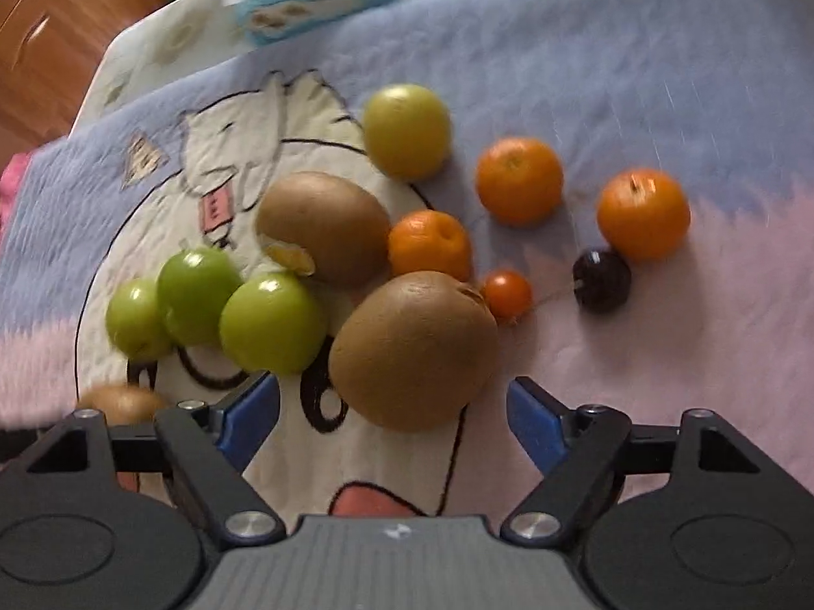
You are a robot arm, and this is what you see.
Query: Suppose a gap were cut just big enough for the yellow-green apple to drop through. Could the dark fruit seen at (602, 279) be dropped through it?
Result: Yes.
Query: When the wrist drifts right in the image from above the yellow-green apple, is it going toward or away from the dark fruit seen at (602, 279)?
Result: Toward.
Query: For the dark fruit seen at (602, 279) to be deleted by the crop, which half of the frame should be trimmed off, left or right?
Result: Right.
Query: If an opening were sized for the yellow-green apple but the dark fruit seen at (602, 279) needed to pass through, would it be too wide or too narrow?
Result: Too wide.
